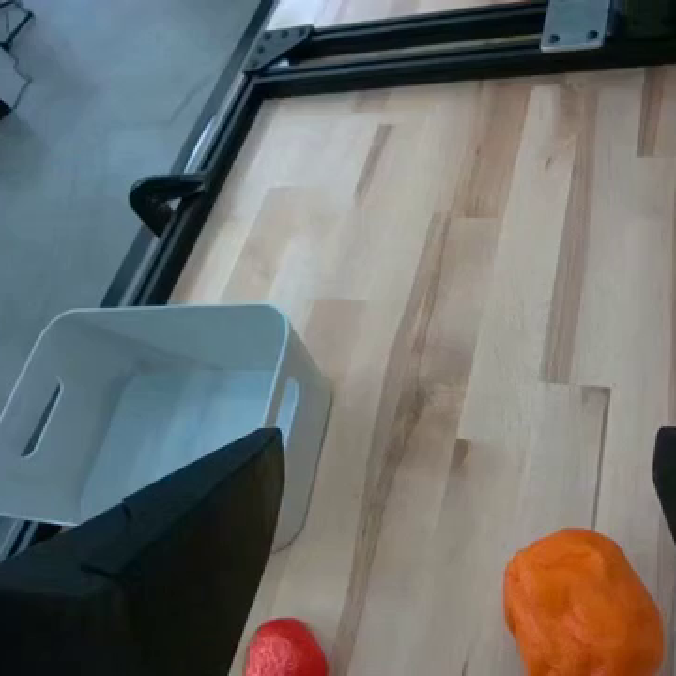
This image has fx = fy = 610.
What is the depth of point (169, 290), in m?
0.514
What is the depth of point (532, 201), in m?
0.446
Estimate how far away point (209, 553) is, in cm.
7.6
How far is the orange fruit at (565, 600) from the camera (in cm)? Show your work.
Actual size ≈ 6.4 cm
Edge pixels: (504, 600), (654, 600)
Size in the image = 654 - 504 = 150 px
Depth = focal length * actual size / size in the image = 610 * 6.4 / 150 = 26.0 cm
